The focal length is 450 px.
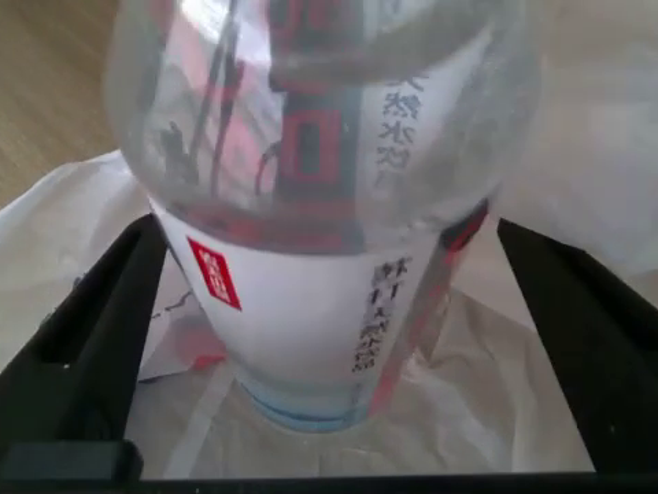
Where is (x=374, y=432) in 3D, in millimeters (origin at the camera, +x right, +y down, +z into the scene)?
(16, 66, 160)

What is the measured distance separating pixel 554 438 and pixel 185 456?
0.456 ft

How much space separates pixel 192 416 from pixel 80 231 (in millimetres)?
120

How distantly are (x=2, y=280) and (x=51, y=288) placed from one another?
0.088ft

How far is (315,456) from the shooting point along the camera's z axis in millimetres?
155

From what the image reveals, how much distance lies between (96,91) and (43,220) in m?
0.10

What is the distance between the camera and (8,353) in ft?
0.61

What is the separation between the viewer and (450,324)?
194 mm

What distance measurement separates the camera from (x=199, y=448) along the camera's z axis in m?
0.16

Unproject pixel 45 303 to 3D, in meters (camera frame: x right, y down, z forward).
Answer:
(-0.133, 0.027, 0.197)

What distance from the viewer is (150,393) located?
0.17 metres

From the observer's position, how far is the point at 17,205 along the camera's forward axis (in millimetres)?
228

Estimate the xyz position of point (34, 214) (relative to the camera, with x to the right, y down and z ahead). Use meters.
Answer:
(-0.158, -0.017, 0.225)

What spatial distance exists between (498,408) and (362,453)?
2.33 inches

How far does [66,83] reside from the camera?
0.28 m

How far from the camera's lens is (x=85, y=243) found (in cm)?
21.6

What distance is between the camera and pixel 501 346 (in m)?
0.19

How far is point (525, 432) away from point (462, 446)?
2.9 centimetres
